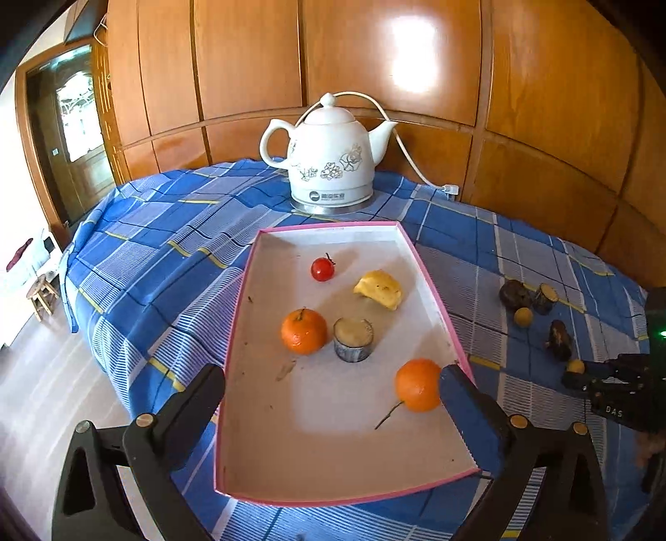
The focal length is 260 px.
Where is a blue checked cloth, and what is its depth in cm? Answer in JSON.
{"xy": [151, 271], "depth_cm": 30.0}
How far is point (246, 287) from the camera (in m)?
0.254
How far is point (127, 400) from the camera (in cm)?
19.6
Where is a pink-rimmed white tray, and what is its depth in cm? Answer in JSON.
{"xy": [296, 438], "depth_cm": 16.5}
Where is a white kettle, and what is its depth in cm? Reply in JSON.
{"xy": [331, 160], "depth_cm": 34.2}
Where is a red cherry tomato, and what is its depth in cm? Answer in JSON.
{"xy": [322, 269], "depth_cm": 27.1}
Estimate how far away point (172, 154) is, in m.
0.735
